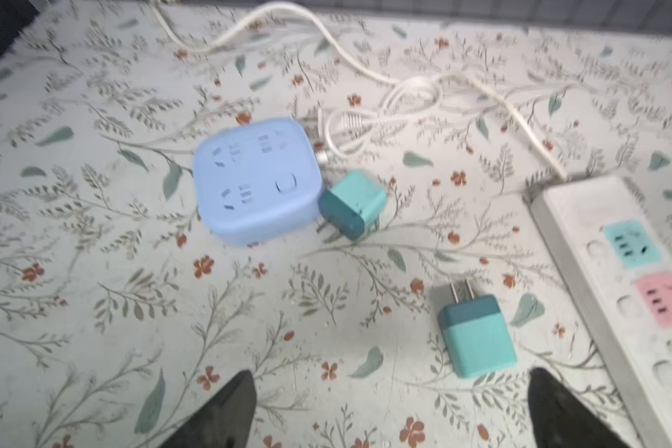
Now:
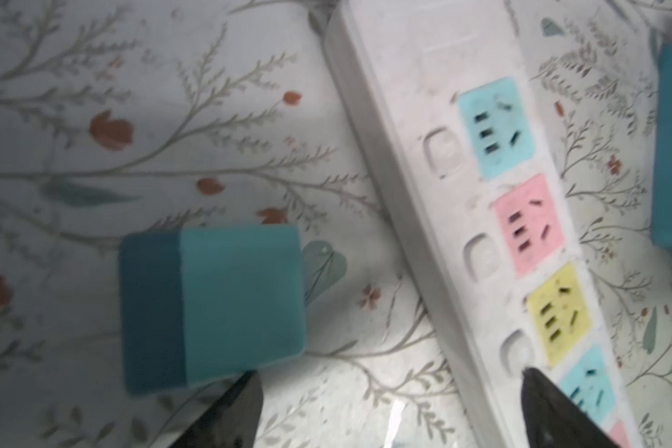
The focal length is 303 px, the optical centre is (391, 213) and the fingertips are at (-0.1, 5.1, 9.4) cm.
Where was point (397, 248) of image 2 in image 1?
[574, 306]
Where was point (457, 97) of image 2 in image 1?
[603, 227]
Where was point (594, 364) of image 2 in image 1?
out of view
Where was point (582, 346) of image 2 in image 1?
out of view
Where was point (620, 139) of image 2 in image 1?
out of view
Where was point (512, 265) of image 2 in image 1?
[654, 319]
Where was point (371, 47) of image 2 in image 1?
[556, 208]
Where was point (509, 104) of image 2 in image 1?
[637, 232]
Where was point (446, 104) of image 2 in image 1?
[597, 231]
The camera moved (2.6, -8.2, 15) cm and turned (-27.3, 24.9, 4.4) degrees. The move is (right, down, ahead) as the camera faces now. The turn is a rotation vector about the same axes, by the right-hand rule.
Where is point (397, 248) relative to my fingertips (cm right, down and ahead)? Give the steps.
Match in image 1: (574, 306)
Lens distortion: small
Corrected for the turn = (574, 306) rotated by (27.3, -24.9, -4.4) degrees = (421, 146)
Parallax in y = 146 - 248 = -102 px
Pixels from centre = 146 - 213 = -67 px
Depth = (focal length × move down - pixels from centre × move ahead) / parallax = (303 × (-8.2) - (-67) × 15) / (-102) = (-2484.6 - (-1005)) / (-102) = -1479.6 / (-102) = 14.5 cm
Right of the camera = (x - centre x) × depth / focal length = (397 - 391) × 14.5 / 303 = 0.3 cm
Down from the camera = (y - centre y) × depth / focal length = (248 - 213) × 14.5 / 303 = 1.7 cm
Offset = (right, down, depth) - fingertips = (0.3, 1.7, 14.5) - (-0.1, 5.1, 9.4) = (0.4, -3.4, 5.1) cm
Between the fingers? no
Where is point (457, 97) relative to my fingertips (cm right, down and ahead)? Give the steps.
Match in image 1: (603, 227)
Lens distortion: small, but non-square pixels can throw off triangulation
Estimated depth ≈ 12.0 cm
Right of the camera ≈ 2.6 cm
Down from the camera ≈ -4.3 cm
Offset = (right, down, depth) - fingertips = (2.6, -4.3, 12.0) - (-0.1, 5.1, 9.4) = (2.7, -9.4, 2.6) cm
Between the fingers? no
